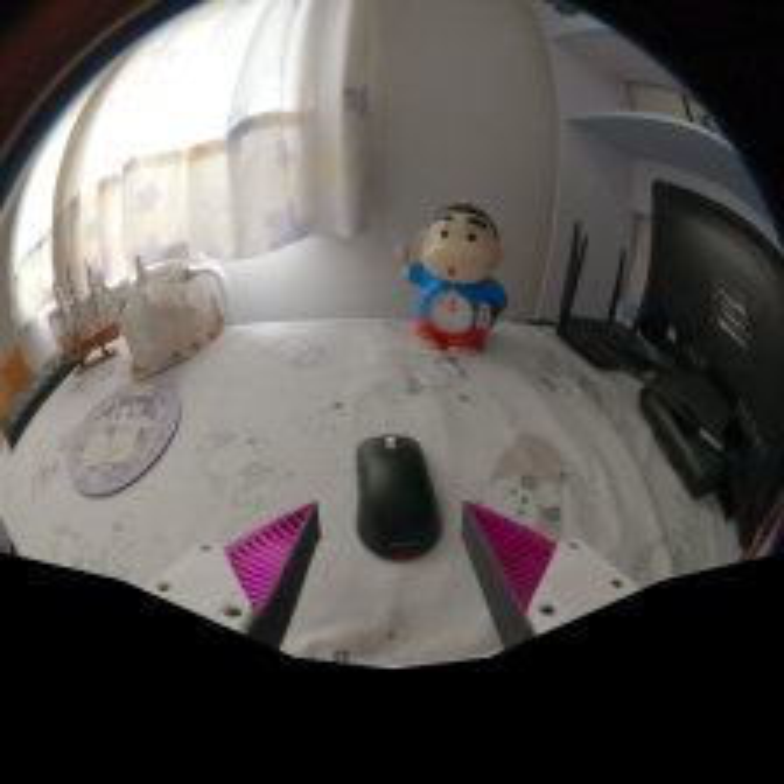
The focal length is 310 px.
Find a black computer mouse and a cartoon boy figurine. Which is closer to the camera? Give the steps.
Black computer mouse: pixel (397, 495), depth: about 23.4 cm
Cartoon boy figurine: pixel (456, 281), depth: about 38.9 cm
Comparison: 23.4 < 38.9
Answer: black computer mouse
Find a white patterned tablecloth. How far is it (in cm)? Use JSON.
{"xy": [281, 414], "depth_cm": 33.7}
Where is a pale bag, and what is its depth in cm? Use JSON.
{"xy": [169, 320], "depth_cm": 37.9}
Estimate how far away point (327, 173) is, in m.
0.531
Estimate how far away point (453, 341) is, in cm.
45.3
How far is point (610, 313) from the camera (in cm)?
55.7
